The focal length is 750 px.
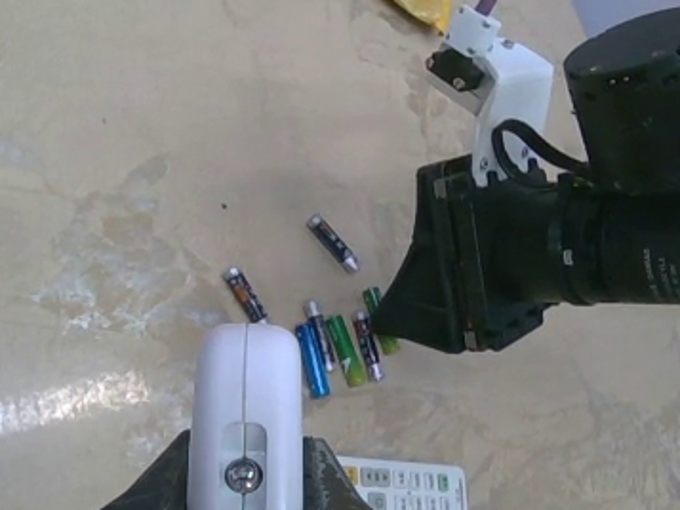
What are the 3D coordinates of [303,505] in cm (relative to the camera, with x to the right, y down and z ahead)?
(-0.5, 3.6, 10.3)

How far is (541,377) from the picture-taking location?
1.803 feet

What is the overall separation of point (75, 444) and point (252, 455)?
25.5cm

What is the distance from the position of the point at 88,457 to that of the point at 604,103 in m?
0.26

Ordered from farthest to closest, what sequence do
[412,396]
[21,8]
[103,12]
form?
[412,396], [103,12], [21,8]

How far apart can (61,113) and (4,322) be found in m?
0.12

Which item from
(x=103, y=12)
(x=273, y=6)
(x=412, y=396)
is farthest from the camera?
(x=273, y=6)

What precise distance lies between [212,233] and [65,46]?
127 millimetres

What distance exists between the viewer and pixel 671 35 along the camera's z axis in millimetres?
281

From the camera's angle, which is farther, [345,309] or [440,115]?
[440,115]

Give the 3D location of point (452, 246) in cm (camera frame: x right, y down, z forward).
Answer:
(5.6, -0.4, 37.8)

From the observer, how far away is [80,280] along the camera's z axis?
0.36 m

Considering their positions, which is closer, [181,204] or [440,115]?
[181,204]

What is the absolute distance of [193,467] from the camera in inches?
4.05

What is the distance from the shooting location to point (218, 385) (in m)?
0.11

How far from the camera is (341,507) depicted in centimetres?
10.0

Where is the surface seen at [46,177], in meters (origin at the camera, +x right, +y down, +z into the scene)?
(-0.147, -0.038, 0.367)

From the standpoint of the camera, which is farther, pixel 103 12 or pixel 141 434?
pixel 103 12

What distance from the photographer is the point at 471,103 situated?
0.37 metres

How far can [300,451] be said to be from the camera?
4.17 inches

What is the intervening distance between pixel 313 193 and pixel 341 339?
3.91 inches

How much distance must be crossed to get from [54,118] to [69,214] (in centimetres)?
5.3

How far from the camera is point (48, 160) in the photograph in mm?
371
